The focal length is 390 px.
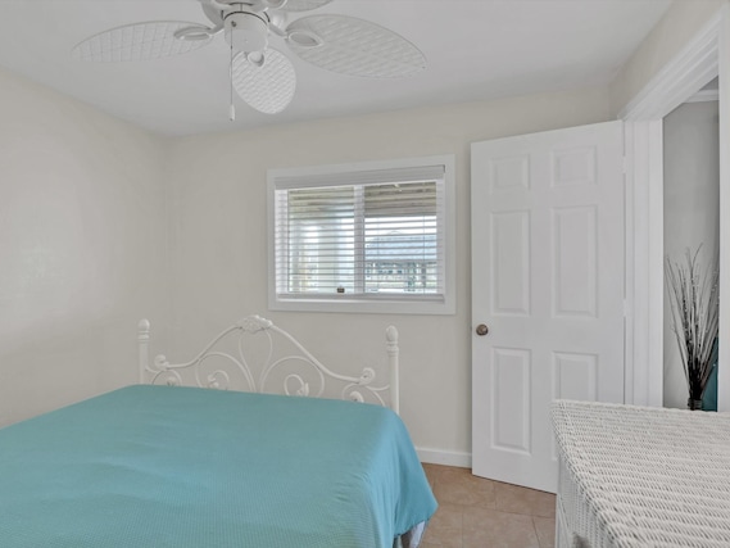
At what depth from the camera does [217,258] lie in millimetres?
3019

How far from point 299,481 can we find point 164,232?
103 inches

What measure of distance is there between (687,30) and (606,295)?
1197 mm

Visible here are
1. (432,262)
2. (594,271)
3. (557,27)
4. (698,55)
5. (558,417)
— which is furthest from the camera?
(432,262)

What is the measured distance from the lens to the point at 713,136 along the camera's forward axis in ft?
7.15

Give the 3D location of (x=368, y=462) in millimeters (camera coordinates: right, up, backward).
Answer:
(12, -599, -1230)

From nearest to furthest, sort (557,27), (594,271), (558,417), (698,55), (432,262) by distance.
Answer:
(558,417) < (698,55) < (557,27) < (594,271) < (432,262)

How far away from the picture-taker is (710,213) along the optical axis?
2.17 meters

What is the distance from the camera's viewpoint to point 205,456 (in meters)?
1.26

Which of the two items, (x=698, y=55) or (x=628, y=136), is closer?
(x=698, y=55)

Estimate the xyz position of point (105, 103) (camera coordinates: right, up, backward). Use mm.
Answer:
(-1653, 1087, -2449)

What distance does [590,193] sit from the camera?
210 cm

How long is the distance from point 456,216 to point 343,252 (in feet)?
2.72

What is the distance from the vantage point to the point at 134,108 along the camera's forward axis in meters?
2.53

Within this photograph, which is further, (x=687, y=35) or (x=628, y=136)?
(x=628, y=136)

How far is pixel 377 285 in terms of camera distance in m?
2.74

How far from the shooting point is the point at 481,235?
2.37 m

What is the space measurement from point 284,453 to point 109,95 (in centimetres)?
238

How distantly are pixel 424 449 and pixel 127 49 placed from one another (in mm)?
2582

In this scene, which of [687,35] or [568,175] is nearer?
[687,35]

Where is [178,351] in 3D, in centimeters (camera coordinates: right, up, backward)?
(-149, -62, -309)

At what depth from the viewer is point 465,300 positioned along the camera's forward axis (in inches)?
99.2

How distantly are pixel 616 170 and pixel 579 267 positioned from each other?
54 centimetres
